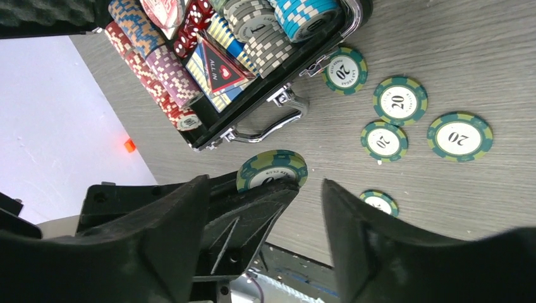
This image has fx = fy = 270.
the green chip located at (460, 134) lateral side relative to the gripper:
right
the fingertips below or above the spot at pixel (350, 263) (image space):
above
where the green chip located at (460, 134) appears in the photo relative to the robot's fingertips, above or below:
above
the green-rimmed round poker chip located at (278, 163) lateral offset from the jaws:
right: 0.8 centimetres
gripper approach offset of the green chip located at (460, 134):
5.2 centimetres
